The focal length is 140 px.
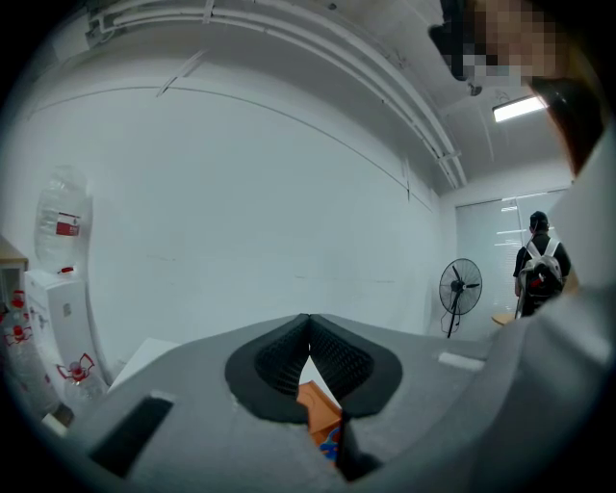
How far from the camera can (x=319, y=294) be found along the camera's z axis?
900 millimetres

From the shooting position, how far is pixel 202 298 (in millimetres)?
605

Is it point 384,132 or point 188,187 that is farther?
point 384,132

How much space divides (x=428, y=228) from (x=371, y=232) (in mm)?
1456

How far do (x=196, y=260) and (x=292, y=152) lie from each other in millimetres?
854

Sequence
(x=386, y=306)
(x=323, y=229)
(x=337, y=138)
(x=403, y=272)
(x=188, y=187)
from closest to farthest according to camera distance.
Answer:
(x=188, y=187) → (x=323, y=229) → (x=337, y=138) → (x=386, y=306) → (x=403, y=272)

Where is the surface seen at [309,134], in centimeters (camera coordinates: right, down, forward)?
(0.6, -82.7, 93.7)

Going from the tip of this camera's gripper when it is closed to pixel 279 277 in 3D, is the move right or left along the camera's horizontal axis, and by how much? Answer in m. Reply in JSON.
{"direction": "left", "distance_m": 0.170}

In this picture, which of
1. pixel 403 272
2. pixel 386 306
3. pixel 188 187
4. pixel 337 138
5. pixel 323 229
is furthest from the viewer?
pixel 403 272

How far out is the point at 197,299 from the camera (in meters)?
0.59

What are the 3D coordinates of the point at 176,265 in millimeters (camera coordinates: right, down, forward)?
(-638, 101, 558)

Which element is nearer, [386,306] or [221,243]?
[221,243]

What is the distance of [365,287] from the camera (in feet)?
3.60

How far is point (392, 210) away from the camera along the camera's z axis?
133.7cm

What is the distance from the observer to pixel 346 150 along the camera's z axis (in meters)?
1.10

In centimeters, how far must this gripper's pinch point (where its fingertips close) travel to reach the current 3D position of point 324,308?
89.1

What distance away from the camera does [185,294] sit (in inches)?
22.34

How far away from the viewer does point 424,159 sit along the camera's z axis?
209.3 cm

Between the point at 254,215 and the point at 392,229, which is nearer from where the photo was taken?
the point at 254,215

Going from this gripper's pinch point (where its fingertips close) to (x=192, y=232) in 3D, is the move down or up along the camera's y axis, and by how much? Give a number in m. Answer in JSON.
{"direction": "up", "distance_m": 0.112}

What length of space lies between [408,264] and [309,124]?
169.5 centimetres

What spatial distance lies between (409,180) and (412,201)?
0.31 meters

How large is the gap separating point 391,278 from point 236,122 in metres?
1.76

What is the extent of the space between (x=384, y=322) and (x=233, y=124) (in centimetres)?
198.9

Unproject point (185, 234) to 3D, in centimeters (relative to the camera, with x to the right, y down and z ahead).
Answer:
(-60.2, -4.9, 58.5)

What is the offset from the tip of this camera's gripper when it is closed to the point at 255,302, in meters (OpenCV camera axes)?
(-0.292, 0.260, 0.613)

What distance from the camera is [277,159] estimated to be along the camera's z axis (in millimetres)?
818
